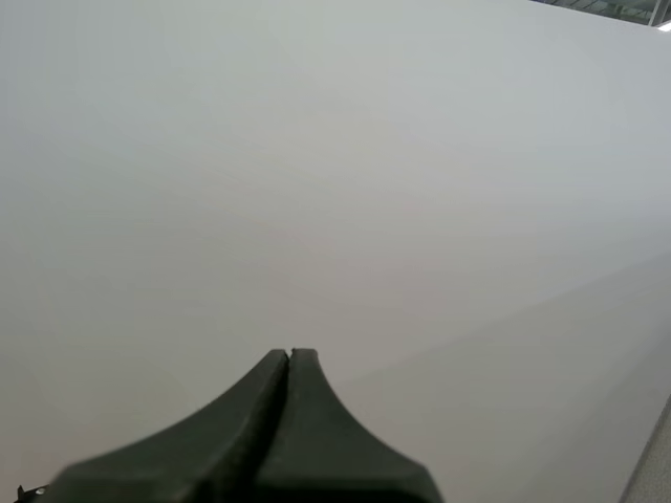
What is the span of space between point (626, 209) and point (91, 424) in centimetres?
68.7

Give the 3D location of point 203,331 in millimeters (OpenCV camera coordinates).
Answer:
(-158, 90, 477)

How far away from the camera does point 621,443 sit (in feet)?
1.65

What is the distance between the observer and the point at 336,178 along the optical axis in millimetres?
421

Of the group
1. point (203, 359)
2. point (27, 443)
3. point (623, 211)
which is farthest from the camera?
point (27, 443)

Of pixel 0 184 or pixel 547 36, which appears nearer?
pixel 547 36

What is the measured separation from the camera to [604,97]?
1.286 feet

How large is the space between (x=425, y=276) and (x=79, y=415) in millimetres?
475

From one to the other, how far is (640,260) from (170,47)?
0.54 m

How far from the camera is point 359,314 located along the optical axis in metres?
0.46

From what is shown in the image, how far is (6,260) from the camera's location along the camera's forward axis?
1.517ft

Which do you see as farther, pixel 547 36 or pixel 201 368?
pixel 201 368

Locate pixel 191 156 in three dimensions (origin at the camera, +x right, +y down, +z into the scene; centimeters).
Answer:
(-15.3, -10.3, 42.1)

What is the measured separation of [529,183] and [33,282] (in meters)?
0.57

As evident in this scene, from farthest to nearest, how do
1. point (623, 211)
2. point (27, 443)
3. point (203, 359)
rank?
point (27, 443) → point (203, 359) → point (623, 211)

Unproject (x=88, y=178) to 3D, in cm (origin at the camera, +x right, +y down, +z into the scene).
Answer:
(-26.8, -8.3, 43.2)

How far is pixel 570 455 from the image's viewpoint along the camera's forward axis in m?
0.51

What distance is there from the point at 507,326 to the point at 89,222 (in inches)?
19.04

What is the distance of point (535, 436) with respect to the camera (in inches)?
19.74

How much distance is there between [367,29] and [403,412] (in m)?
0.43

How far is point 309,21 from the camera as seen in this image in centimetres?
38.1

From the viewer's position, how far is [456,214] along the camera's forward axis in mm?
427

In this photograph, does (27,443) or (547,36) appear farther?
(27,443)
